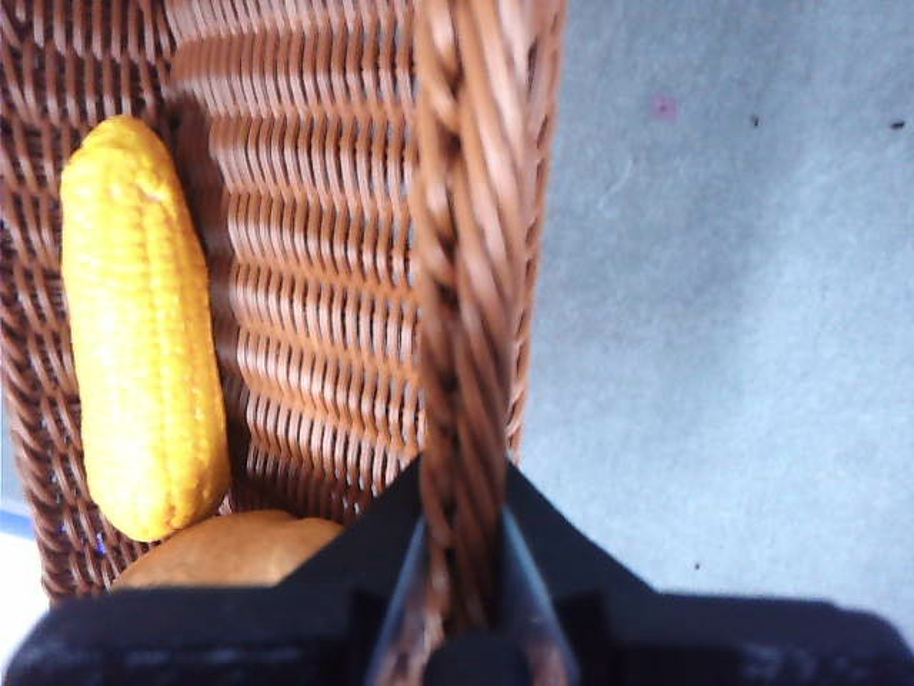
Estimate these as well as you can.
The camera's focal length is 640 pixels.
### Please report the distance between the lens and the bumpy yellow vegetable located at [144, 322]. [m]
roughly 0.201 m

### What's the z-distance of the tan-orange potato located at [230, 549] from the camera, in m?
roughly 0.190 m

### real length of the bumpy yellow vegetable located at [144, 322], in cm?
roughly 13.5 cm

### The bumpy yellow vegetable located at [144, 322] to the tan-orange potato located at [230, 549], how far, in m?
roughly 0.075 m

